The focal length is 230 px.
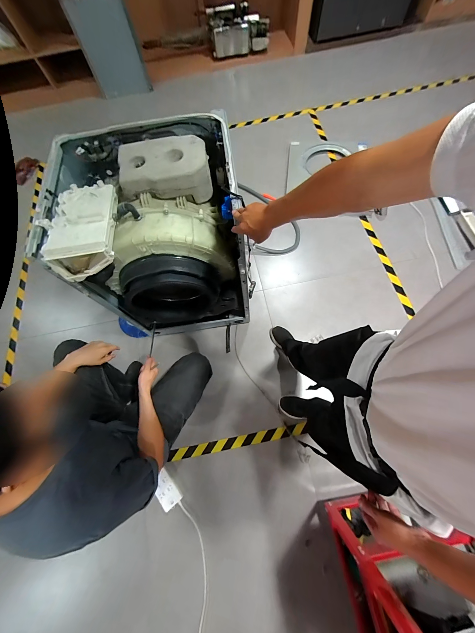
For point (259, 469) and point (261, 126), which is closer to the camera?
point (259, 469)

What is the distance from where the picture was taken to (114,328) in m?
1.40

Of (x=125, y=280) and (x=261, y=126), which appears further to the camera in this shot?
(x=261, y=126)

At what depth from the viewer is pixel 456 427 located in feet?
0.67

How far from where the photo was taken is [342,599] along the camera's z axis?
2.991 feet

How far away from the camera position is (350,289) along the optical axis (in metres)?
1.34

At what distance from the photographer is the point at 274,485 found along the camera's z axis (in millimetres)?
1079

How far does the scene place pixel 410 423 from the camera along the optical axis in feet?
0.85

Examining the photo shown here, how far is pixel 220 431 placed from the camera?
1146 mm

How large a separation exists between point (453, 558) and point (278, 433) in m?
0.83

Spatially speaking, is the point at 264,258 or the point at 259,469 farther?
the point at 264,258

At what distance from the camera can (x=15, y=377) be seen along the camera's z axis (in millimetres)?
1253

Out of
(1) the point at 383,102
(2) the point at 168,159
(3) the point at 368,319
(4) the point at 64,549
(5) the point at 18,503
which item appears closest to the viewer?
(5) the point at 18,503

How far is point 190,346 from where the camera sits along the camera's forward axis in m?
1.30

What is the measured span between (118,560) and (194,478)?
1.513ft

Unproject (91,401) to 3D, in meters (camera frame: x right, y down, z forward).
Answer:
(-0.514, 0.297, 0.795)

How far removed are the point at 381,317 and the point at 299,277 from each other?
513mm

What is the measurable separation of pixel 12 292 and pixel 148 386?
1.28 metres

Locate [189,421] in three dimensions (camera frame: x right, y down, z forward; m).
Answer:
(-0.244, 0.541, 1.159)

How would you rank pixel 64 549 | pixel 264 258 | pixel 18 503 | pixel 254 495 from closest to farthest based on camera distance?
pixel 18 503
pixel 64 549
pixel 254 495
pixel 264 258

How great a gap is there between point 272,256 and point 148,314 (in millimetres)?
845

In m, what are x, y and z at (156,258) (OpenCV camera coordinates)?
(-0.264, -0.188, 0.739)

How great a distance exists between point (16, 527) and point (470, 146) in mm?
841
